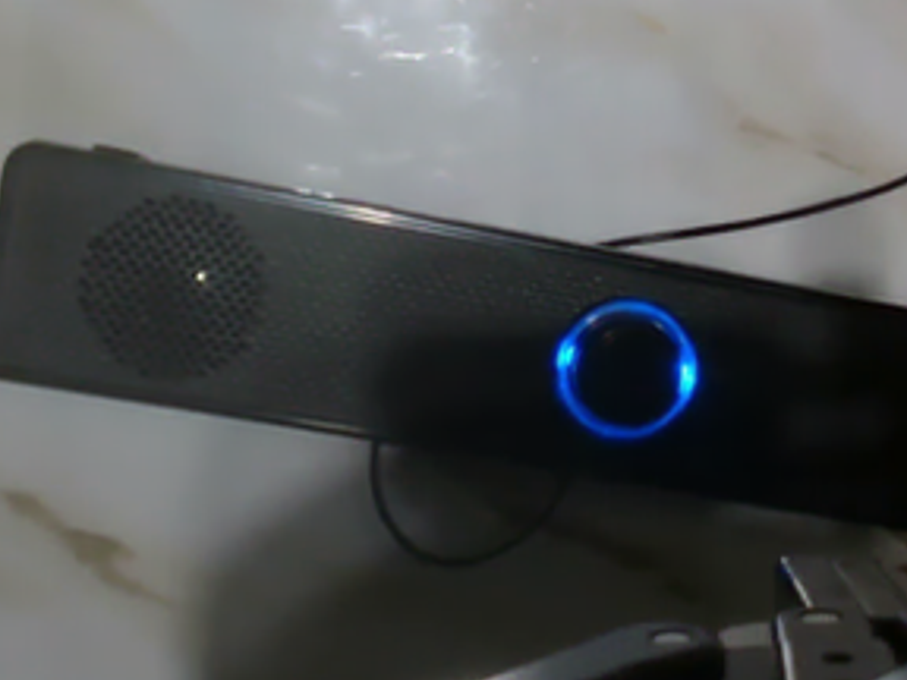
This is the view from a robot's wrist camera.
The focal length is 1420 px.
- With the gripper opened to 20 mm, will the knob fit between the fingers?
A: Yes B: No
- B
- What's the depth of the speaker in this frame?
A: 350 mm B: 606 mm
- A
